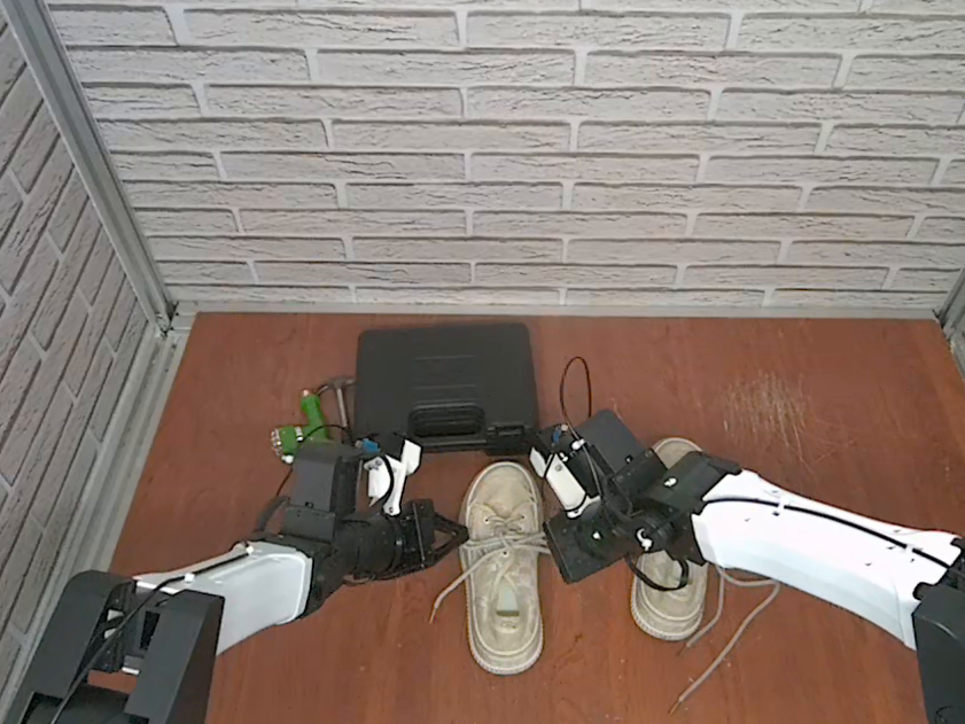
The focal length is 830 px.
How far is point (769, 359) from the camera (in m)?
1.180
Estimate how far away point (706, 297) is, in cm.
126.0
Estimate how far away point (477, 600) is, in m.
0.894
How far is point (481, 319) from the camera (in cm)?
122.1
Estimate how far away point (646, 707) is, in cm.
87.1
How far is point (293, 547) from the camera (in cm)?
68.2
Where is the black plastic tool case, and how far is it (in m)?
(461, 381), 1.101 m
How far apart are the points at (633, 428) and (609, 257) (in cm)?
26.2
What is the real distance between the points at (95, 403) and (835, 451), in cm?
97.5
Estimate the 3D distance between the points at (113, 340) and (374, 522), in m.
0.560
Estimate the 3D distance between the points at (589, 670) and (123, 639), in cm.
52.0
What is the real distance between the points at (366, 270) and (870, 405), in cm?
73.5
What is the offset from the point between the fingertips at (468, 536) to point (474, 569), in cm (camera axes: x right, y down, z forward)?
0.6, 3.7, 0.3
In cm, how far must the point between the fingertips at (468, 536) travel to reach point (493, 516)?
5.2
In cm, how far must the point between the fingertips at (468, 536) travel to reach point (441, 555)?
6.4
